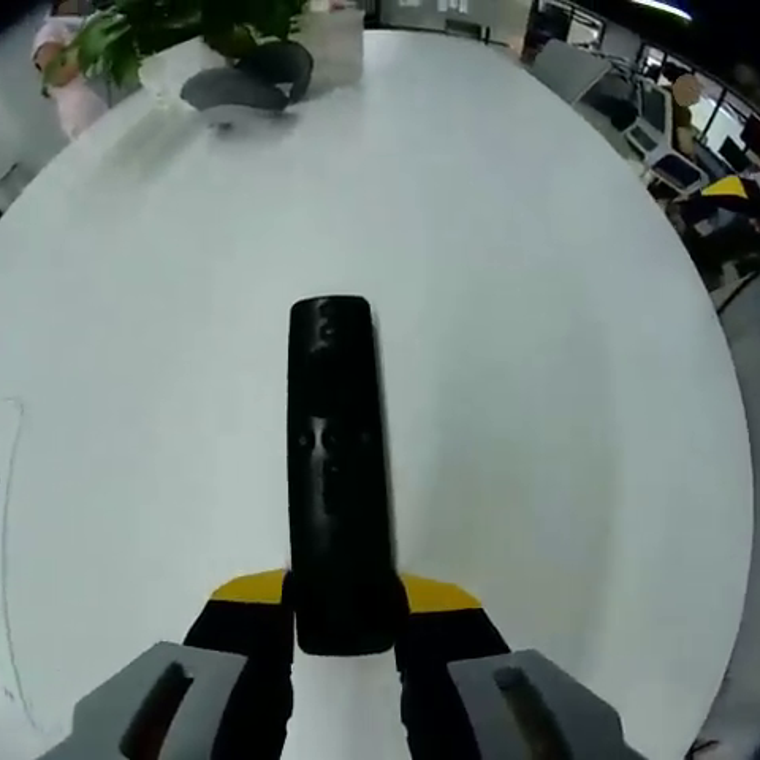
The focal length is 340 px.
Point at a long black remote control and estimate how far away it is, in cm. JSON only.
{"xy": [349, 597], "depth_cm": 10.0}
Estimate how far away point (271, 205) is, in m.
0.20
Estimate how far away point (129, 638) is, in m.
0.12
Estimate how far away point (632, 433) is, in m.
0.14
